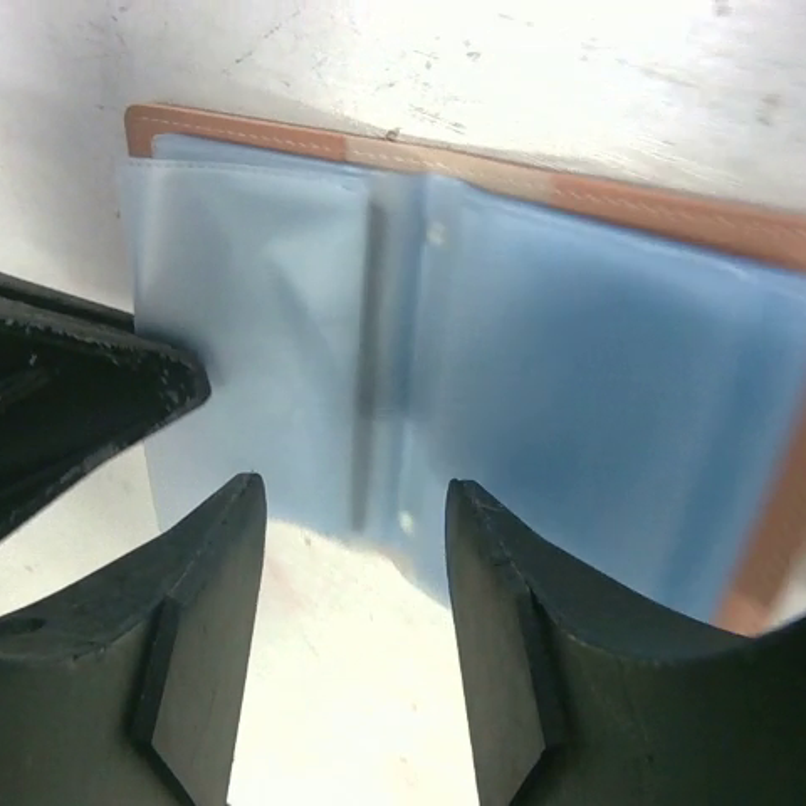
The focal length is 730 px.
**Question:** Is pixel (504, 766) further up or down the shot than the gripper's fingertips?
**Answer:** Pixel (504, 766) is further down in the shot.

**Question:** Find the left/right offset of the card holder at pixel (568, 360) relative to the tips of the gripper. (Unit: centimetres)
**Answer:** For the card holder at pixel (568, 360): 4.3cm to the right.

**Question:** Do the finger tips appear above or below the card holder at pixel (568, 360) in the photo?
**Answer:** In the photo, the finger tips are below the card holder at pixel (568, 360).

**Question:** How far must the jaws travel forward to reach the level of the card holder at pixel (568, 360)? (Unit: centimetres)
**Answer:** About 1.7cm along the axis.

